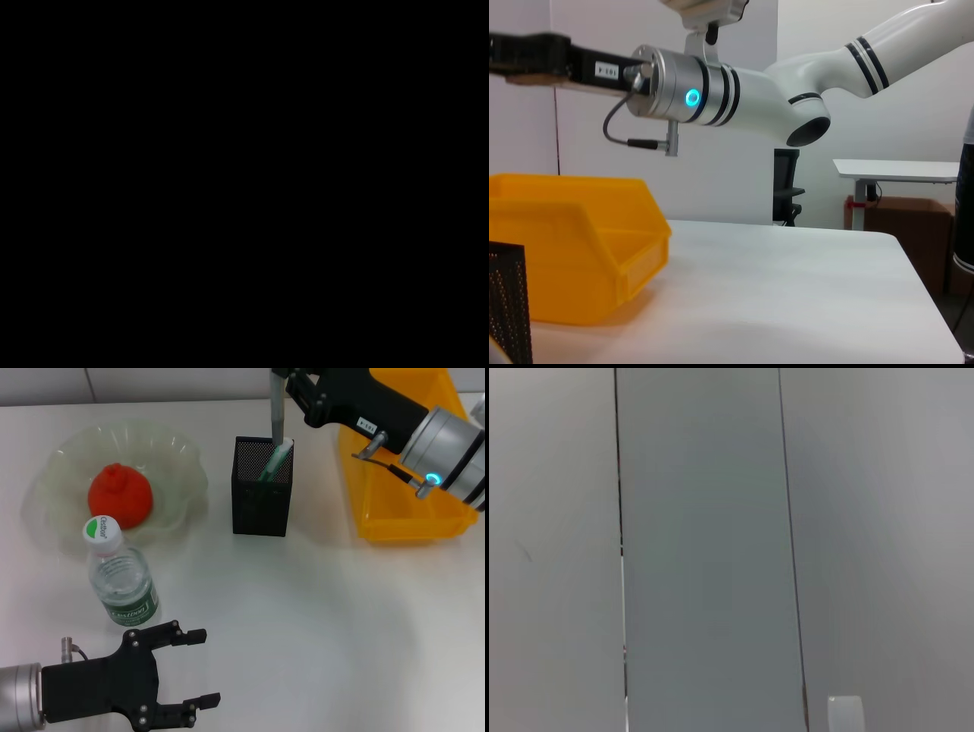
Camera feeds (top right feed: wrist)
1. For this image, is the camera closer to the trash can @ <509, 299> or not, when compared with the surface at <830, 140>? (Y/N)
Y
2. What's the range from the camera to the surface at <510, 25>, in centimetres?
About 71.5 cm
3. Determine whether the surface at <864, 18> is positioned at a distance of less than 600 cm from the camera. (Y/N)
Y
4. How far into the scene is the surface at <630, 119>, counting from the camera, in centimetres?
About 83.7 cm
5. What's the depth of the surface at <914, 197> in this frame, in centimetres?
About 265.7 cm
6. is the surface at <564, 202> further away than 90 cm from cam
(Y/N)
N
